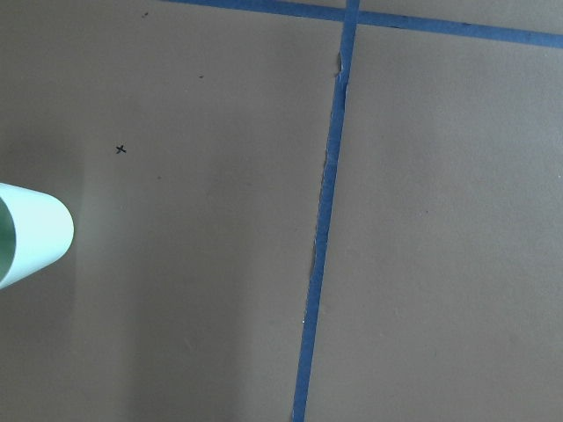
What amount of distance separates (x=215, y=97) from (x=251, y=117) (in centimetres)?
3.2

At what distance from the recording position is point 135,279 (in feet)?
1.057

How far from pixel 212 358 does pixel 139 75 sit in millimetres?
230

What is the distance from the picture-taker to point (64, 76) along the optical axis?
1.043ft

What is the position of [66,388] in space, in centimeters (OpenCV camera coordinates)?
(-17.3, 14.3, 32.5)

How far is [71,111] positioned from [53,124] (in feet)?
0.059

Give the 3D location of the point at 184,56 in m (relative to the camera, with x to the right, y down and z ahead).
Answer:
(-0.077, -0.119, 0.317)

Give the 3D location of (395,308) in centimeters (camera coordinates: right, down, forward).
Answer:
(8.9, 7.8, 32.1)

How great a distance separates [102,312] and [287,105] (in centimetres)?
21.9

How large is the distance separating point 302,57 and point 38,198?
219mm

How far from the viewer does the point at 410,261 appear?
320 mm

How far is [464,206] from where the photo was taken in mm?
318

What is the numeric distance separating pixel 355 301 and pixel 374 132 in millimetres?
134

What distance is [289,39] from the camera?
1.035 feet

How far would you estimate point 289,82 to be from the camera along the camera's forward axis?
316 millimetres

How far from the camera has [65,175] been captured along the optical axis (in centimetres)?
32.0

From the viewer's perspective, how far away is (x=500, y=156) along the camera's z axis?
316 mm

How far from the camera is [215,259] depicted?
0.321m
